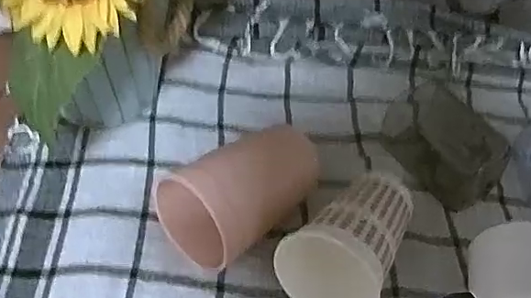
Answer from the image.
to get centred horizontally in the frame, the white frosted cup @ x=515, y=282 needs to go left.
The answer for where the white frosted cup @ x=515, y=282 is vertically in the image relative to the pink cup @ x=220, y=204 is down.
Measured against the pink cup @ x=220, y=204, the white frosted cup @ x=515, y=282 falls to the right in the image.
